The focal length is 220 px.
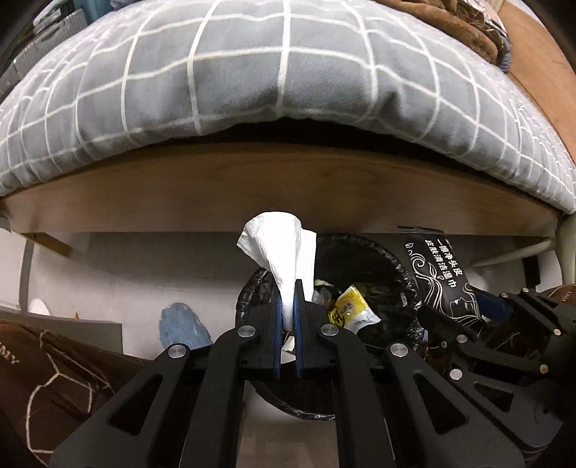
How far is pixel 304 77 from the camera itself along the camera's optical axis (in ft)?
0.280

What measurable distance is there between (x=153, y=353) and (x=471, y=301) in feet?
2.087

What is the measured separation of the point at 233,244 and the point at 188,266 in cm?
13.4

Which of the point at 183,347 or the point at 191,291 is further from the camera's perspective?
the point at 191,291

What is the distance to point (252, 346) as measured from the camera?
0.235 feet

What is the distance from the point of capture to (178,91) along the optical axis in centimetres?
9.0

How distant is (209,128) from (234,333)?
0.107 meters

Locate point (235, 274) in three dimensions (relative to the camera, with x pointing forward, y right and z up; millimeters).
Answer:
(534, -125, -93)

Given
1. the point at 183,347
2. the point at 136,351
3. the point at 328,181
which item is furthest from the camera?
the point at 136,351

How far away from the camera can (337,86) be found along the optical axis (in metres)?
0.089

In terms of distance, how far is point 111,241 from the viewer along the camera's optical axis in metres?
0.532

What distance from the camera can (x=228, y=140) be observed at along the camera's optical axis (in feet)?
0.520

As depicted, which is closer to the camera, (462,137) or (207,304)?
(462,137)

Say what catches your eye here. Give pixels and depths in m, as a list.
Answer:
- grey checked duvet (251, 72): 0.085 m
- wooden side board (288, 187): 0.210 m
- yellow wrapper (350, 310): 0.378 m
- crumpled white tissue (280, 248): 0.118 m
- black bag (360, 242): 0.321 m
- black wet-wipe packet (439, 273): 0.136 m

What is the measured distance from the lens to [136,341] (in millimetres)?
448

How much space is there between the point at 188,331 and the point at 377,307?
1.337 ft

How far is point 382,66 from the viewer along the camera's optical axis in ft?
0.285

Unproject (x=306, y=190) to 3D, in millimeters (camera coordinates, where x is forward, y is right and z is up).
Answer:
(216, 20, 46)
